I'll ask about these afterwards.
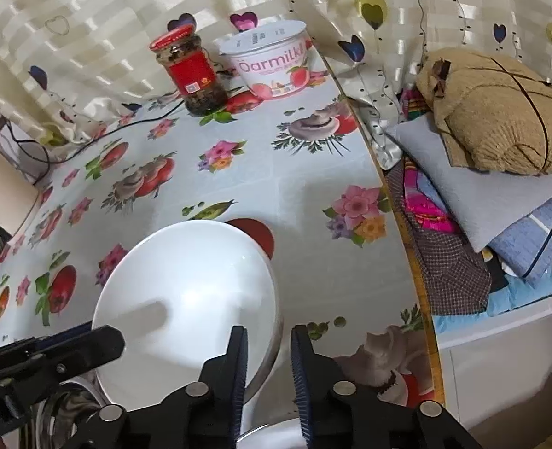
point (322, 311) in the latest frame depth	17.6 centimetres.
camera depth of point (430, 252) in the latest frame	43.5 centimetres.
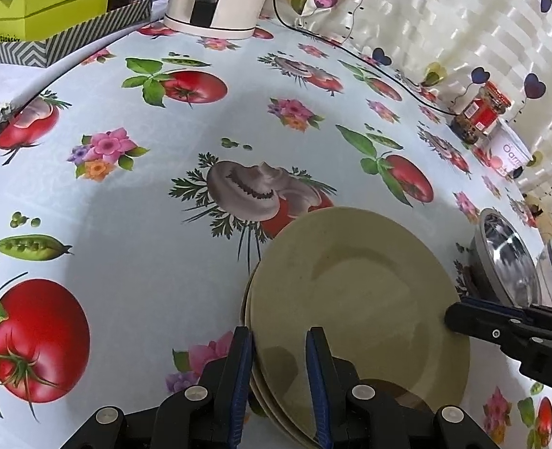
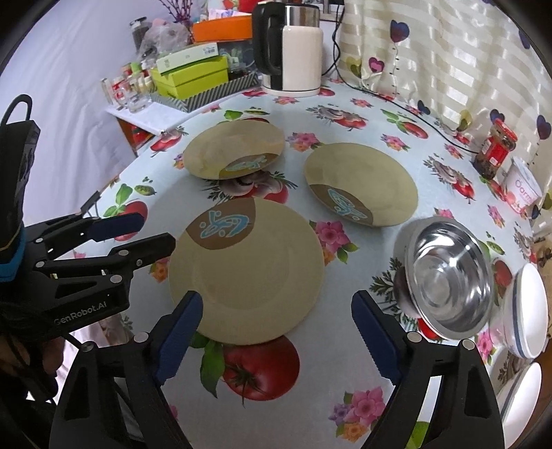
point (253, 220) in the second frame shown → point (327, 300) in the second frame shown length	7.2 centimetres.
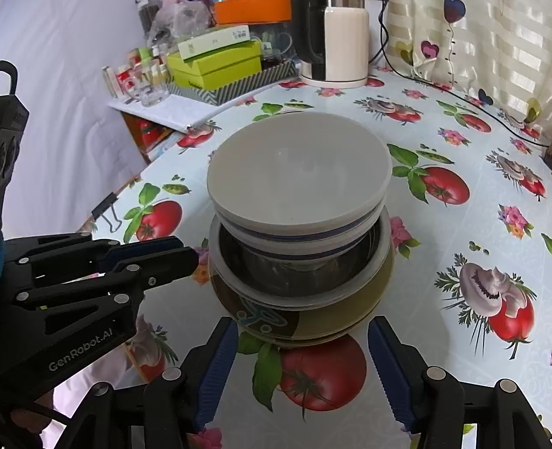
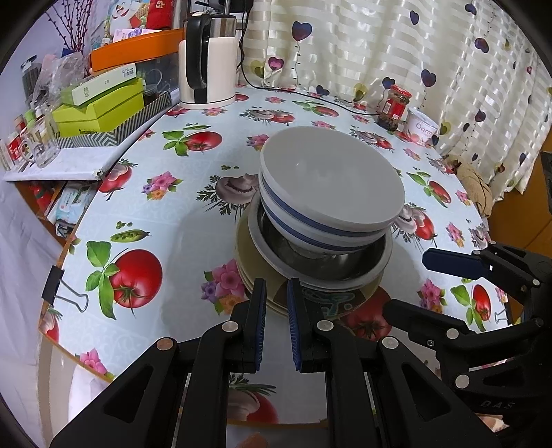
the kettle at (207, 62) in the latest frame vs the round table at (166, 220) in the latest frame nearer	The round table.
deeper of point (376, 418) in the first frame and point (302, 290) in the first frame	Point (302, 290) in the first frame.
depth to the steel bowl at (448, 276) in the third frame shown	18.1 centimetres.
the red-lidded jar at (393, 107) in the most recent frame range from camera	44.0 centimetres.
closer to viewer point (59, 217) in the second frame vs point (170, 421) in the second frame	Point (170, 421) in the second frame.
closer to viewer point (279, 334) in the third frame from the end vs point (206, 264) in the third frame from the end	Point (279, 334) in the third frame from the end.
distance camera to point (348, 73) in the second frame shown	43.3 centimetres.
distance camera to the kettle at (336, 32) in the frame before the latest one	38.4 centimetres.
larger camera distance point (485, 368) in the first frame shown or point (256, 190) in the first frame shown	Point (485, 368) in the first frame shown.
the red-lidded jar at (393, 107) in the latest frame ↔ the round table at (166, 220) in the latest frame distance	59.8 centimetres.
